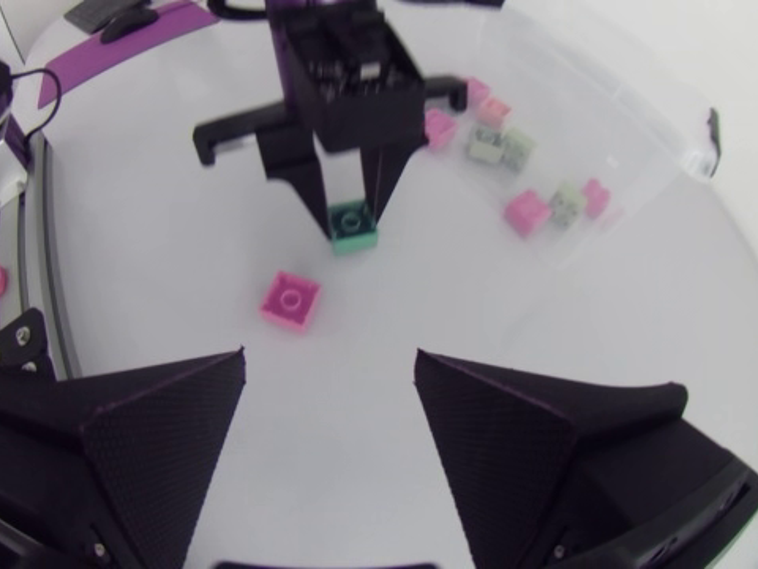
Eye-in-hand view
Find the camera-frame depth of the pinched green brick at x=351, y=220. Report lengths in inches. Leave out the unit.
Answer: 9.9
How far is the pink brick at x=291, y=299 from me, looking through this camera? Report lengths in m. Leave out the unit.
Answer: 0.238
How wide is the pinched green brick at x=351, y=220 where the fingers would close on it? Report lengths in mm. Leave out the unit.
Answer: 31
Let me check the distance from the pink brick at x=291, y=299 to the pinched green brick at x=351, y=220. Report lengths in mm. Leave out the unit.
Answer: 69
